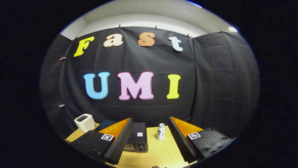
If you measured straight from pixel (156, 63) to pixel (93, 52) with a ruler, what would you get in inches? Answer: Pixel (93, 52) lies at a distance from pixel (156, 63) of about 32.1 inches.
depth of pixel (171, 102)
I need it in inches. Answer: The distance from the camera to pixel (171, 102) comes out to 35.5 inches.
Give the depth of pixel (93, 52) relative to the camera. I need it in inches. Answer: Pixel (93, 52) is at a depth of 25.5 inches.
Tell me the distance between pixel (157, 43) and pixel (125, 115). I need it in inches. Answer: The direct distance between pixel (157, 43) and pixel (125, 115) works out to 42.3 inches.
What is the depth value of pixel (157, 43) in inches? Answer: The picture puts pixel (157, 43) at a depth of 32.0 inches.
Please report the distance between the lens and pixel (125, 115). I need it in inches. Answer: The distance from the camera to pixel (125, 115) is 31.0 inches.
